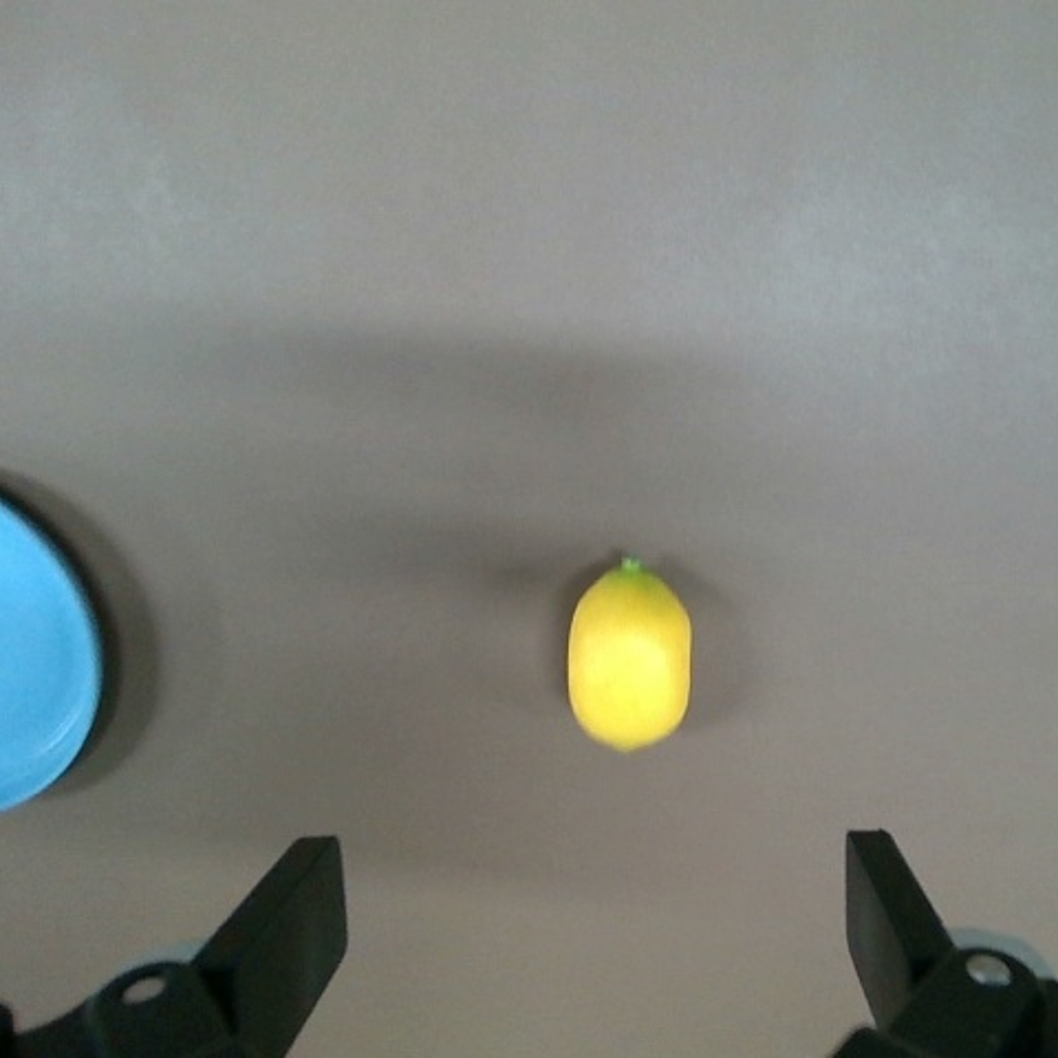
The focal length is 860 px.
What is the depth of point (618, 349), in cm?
41.0
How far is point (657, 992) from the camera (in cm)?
50.0
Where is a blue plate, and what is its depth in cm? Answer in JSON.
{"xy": [23, 651], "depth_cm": 46.3}
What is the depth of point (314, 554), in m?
0.45
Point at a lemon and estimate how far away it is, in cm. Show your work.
Position in the image: (631, 629)
Opposite edges: (625, 750), (632, 559)
Size in pixels = √((632 - 625)² + (750 - 559)²) = 191 px
True size ≈ 9.2 cm
Distance = focal length × true size / size in pixels = 860 × 9.2 / 191 = 41.4 cm
